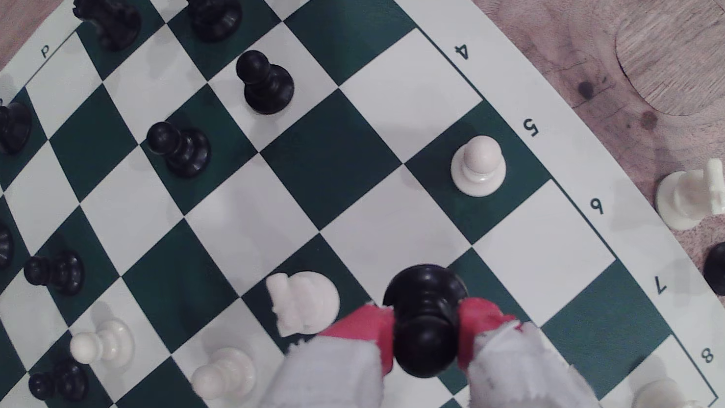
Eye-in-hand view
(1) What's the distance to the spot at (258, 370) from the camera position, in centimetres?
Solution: 20.6 cm
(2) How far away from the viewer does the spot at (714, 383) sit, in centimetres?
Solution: 18.3 cm
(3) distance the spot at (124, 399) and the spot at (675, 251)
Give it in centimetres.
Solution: 21.7 cm
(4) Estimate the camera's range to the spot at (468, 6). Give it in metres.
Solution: 0.215 m
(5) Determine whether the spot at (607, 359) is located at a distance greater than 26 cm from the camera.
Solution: no
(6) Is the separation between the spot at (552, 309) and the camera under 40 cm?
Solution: yes
